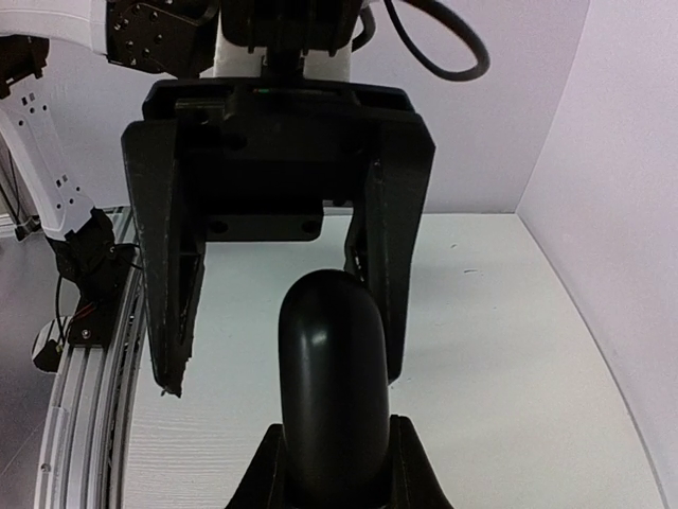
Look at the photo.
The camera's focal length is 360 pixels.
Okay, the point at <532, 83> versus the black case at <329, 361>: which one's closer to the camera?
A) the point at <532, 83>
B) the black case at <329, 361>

B

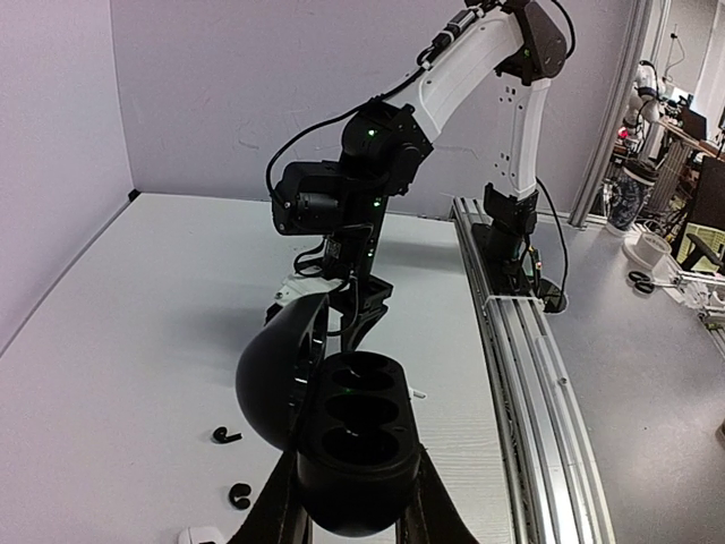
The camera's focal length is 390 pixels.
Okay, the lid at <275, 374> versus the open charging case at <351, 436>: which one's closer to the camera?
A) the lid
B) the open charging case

B

